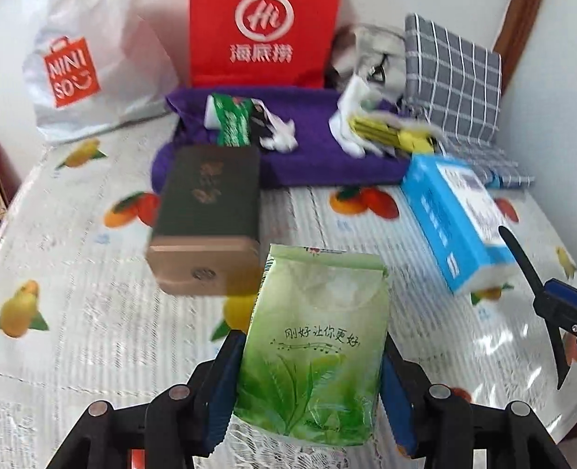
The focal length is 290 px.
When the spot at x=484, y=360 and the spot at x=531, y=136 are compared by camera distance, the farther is the spot at x=531, y=136.
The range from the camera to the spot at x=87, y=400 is 150 millimetres.
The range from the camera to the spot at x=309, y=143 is 375 millimetres.
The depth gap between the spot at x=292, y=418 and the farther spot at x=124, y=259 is 153 millimetres.
